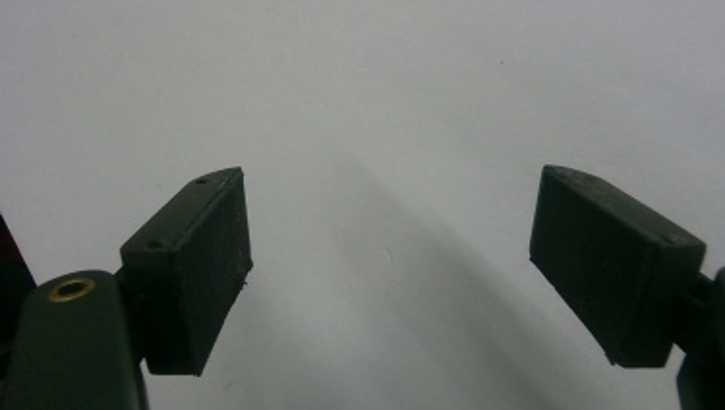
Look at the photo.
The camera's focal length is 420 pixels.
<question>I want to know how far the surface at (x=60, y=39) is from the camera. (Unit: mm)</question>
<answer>Its depth is about 209 mm.</answer>
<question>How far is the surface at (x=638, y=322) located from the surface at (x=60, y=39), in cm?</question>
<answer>26.4 cm or so.</answer>
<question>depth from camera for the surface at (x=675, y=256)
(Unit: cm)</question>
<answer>Close to 6.6 cm.</answer>
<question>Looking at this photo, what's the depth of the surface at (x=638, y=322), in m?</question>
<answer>0.071 m.</answer>
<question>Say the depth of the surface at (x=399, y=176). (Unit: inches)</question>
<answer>Maybe 5.9 in.</answer>
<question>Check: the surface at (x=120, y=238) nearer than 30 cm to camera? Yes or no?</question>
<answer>Yes.</answer>
